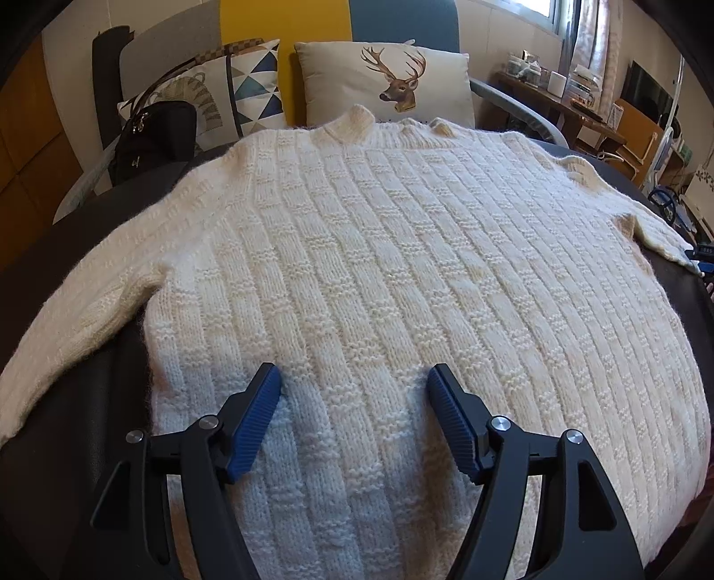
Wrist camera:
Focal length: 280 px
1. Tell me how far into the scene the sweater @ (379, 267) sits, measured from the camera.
15.2 cm
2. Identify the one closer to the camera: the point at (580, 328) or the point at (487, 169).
the point at (580, 328)
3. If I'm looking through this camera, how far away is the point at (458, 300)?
13.9 cm
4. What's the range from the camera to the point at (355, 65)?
50.7 cm
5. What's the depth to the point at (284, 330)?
12.8 cm
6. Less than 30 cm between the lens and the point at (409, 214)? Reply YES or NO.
YES
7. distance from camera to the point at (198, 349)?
11.8 cm
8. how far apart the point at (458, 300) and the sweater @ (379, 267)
4.7 cm
